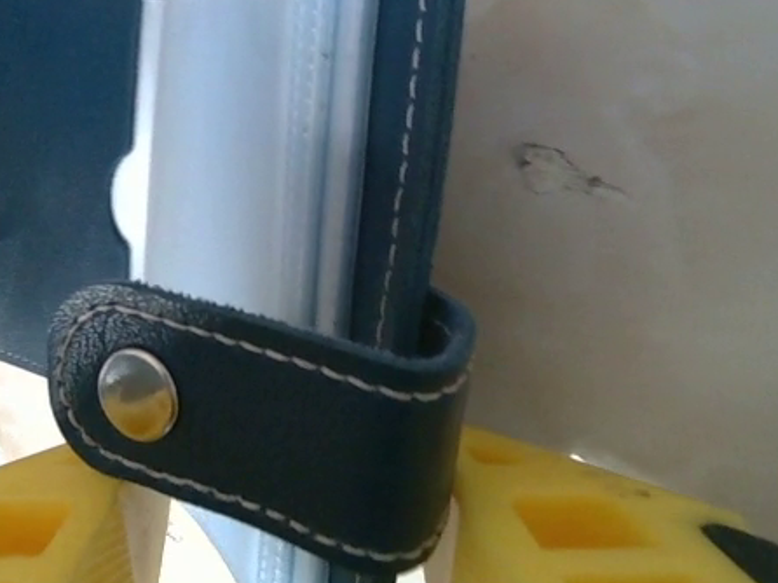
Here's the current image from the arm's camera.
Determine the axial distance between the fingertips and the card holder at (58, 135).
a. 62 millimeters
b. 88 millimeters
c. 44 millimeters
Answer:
b. 88 millimeters
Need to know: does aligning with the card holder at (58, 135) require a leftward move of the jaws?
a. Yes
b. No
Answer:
a. Yes
